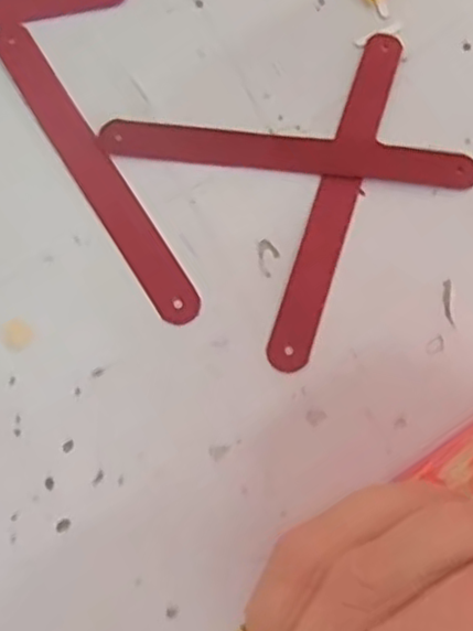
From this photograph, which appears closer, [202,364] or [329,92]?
[202,364]

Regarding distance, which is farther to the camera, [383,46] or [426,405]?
[383,46]

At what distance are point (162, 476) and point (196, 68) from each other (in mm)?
144

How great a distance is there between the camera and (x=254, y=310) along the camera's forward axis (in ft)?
0.817

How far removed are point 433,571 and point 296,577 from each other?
0.027m

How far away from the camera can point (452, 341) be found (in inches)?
9.62

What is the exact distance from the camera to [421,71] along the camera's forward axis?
271mm

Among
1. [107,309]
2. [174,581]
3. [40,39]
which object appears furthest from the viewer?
[40,39]

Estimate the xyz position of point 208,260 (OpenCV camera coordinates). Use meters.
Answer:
(-0.009, -0.018, 0.254)

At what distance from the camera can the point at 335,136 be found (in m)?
0.264

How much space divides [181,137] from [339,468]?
0.125m

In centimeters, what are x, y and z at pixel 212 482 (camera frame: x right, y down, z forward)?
(-0.7, 5.0, 23.5)

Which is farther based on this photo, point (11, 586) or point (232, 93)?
point (232, 93)

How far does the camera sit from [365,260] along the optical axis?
251 mm

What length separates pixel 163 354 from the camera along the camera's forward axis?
0.806ft

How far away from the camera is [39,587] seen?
0.229m

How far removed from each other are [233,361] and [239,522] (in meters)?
0.048

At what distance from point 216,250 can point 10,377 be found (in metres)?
0.077

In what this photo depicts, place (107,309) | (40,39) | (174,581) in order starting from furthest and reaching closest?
(40,39) → (107,309) → (174,581)

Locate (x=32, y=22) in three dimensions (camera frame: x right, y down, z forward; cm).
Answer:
(-7.6, -10.9, 28.0)

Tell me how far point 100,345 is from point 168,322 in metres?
0.022

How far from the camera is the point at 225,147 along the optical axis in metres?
0.265

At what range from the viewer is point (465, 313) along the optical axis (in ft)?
0.808
